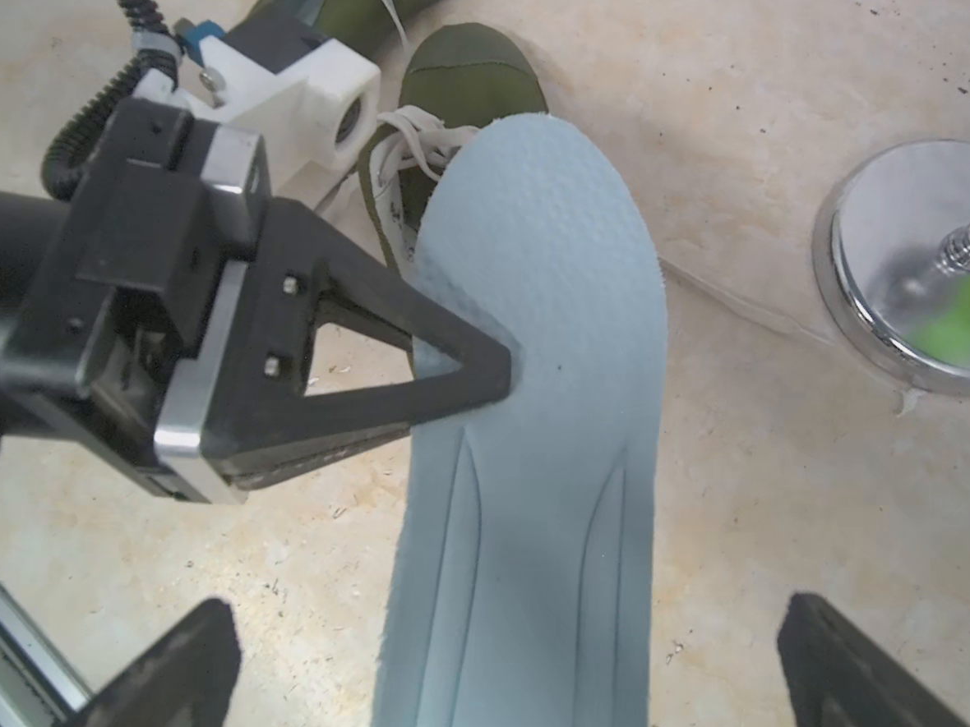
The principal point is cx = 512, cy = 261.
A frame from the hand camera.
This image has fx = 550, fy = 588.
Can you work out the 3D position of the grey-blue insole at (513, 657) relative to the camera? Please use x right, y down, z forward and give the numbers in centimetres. 0.0, 8.2, 13.3
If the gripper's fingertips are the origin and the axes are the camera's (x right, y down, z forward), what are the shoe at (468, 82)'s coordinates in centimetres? -2.9, -17.3, 25.9
